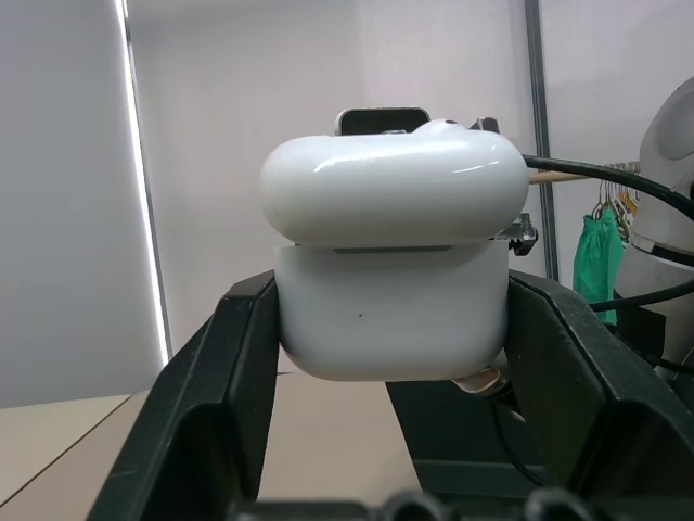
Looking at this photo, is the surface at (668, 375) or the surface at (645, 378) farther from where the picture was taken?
the surface at (668, 375)
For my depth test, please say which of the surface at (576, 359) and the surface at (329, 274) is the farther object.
the surface at (329, 274)
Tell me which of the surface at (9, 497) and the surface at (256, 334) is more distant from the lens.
the surface at (9, 497)
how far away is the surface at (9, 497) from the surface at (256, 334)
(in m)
0.502 metres
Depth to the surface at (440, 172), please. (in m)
0.072 metres
